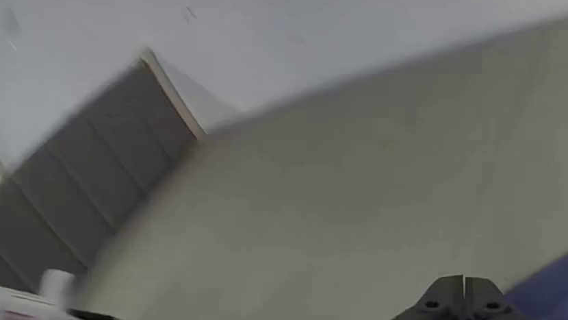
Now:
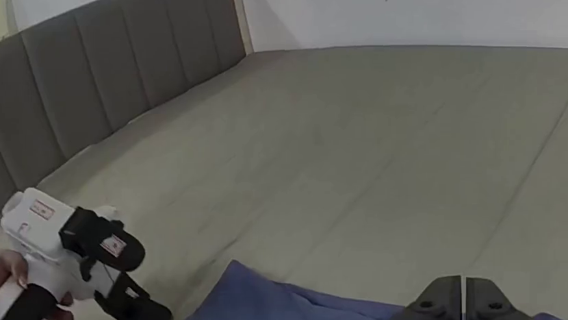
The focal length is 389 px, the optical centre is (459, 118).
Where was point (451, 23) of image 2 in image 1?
[378, 44]
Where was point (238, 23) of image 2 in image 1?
[177, 112]
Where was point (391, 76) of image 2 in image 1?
[321, 134]
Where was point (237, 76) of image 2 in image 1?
[188, 172]
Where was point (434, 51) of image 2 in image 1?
[368, 83]
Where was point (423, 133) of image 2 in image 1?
[344, 217]
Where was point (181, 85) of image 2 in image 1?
[141, 198]
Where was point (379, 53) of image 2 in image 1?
[314, 102]
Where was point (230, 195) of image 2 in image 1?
out of view
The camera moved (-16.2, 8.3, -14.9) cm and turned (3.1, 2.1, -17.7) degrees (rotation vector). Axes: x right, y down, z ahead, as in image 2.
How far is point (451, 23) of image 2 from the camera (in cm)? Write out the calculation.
In image 1: (378, 44)
Lens distortion: small
Without the rotation = (378, 44) rotated by (-3.1, -2.1, 17.7) degrees = (387, 42)
Parallax in x = 387 - 451 = -64 px
Pixels from centre = 387 - 459 = -72 px
Depth = (focal length · move right - pixels from centre · move ahead) / parallax = (389 · (-16.2) - (-72) · (-14.9)) / (-64) = (-6301.8 - 1072.8) / (-64) = -7374.6 / (-64) = 115.2 cm
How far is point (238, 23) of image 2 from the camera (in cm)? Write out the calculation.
In image 1: (177, 112)
Lens distortion: too large to triangulate
Depth by eye ≈ 126.7 cm
